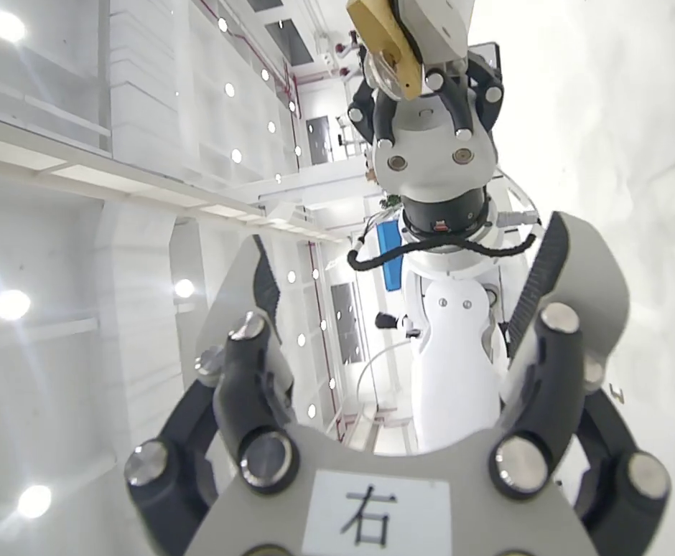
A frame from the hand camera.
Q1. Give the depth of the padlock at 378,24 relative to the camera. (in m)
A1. Around 0.12 meters

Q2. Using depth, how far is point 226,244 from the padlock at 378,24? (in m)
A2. Around 5.59 meters

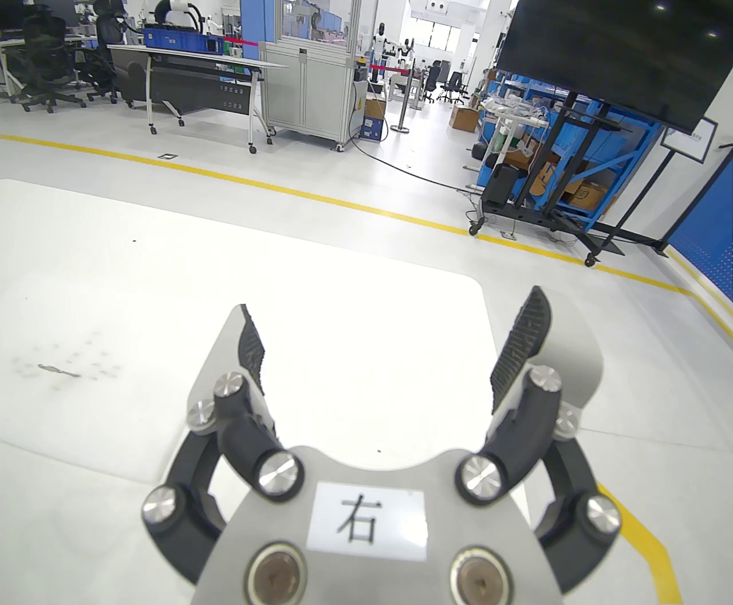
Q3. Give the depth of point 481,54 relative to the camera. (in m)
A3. Around 5.07 meters

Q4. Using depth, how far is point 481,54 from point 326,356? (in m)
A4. Around 6.93 meters

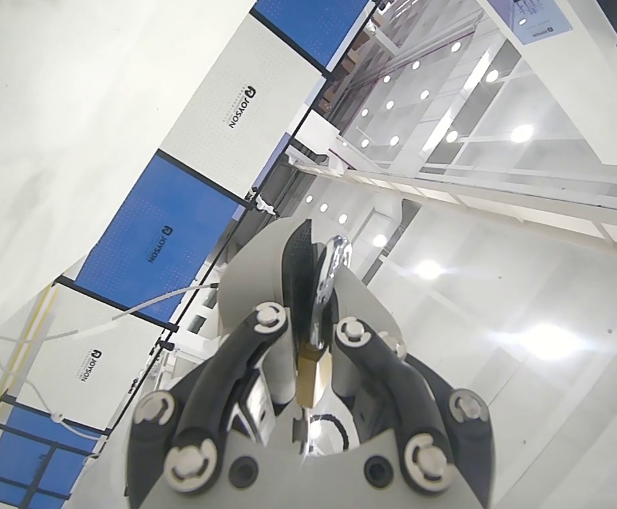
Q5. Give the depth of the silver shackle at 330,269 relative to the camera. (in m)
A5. Around 0.12 meters

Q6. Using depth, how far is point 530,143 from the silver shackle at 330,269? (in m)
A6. Around 6.34 meters

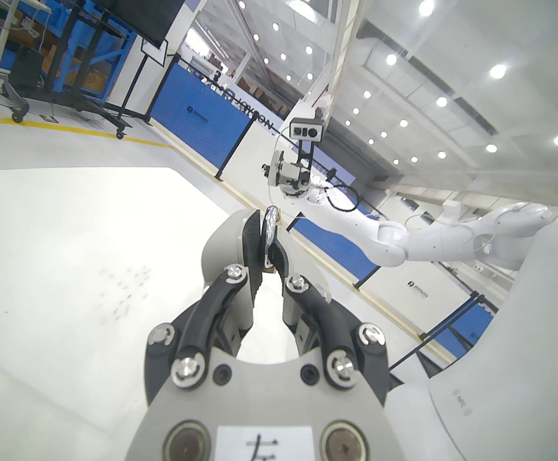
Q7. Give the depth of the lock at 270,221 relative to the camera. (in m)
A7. Around 0.13 meters

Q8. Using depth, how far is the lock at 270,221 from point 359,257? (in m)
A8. Around 3.55 meters

